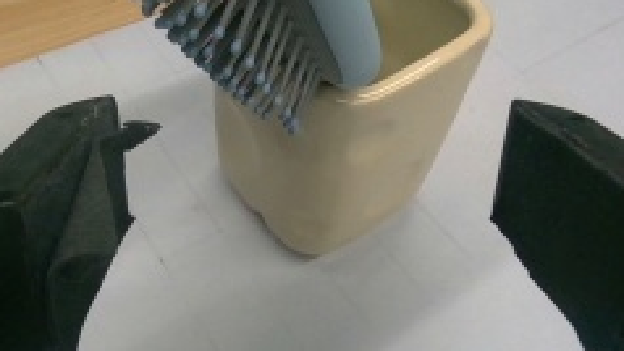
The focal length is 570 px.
- more distant: the spot at pixel (79, 11) or the spot at pixel (268, 326): The spot at pixel (79, 11).
- lens-to-spot at pixel (161, 95) distance: 30.9 centimeters.
- measured depth of the spot at pixel (502, 11): 38.7 centimeters.
- how much farther the spot at pixel (376, 14) is than the spot at pixel (279, 95): 11.2 centimeters.
- depth at the spot at pixel (575, 294): 9.1 centimeters.
- dist the spot at pixel (575, 294) to the spot at pixel (79, 11): 36.0 centimeters.
- the spot at pixel (268, 326) / the spot at pixel (279, 95) distance: 13.4 centimeters.
